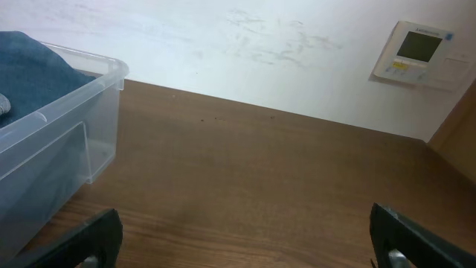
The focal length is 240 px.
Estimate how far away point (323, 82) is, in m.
0.61
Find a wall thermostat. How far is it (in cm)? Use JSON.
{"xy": [417, 62], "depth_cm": 57.2}
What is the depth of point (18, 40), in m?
0.28
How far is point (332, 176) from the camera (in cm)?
44.0
